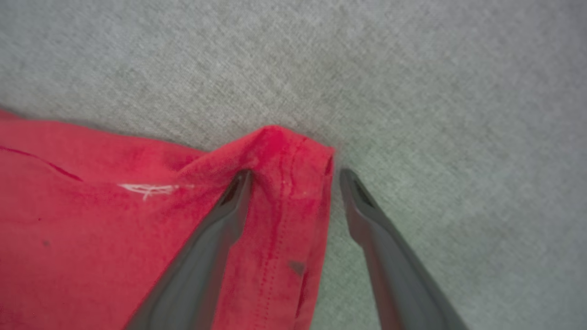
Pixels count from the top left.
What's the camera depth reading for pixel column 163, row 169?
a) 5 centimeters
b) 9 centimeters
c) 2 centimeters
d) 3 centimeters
b) 9 centimeters
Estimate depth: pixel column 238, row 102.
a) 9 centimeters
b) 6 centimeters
a) 9 centimeters
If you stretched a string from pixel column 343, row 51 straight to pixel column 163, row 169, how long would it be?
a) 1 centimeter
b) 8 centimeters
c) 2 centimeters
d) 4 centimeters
b) 8 centimeters
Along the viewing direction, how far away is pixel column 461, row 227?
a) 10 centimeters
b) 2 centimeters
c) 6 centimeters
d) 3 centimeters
a) 10 centimeters
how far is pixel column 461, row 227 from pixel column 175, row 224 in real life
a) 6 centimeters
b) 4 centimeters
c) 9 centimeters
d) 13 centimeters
d) 13 centimeters
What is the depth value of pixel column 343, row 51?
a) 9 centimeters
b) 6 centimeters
a) 9 centimeters
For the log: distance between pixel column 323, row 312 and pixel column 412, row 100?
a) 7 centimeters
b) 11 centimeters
b) 11 centimeters
